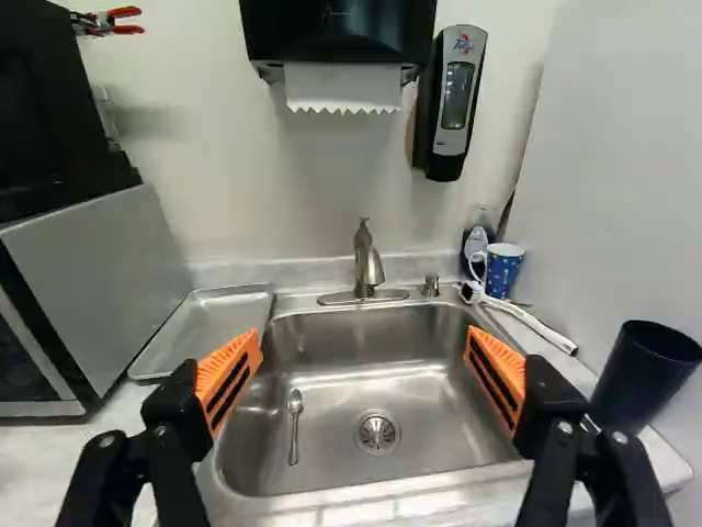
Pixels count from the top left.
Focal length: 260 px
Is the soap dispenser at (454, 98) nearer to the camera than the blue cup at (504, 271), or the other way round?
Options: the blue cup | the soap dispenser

the soap dispenser

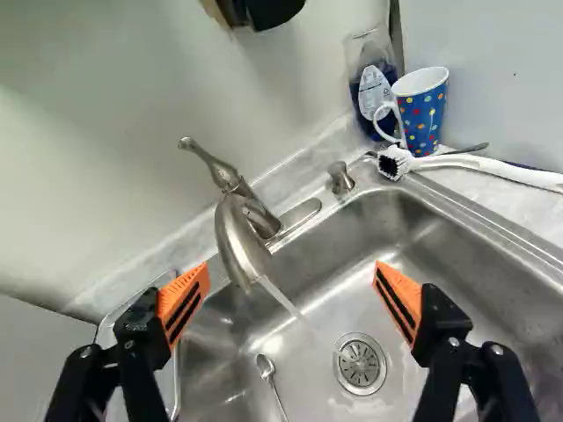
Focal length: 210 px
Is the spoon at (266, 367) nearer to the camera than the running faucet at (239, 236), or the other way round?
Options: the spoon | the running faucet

the running faucet

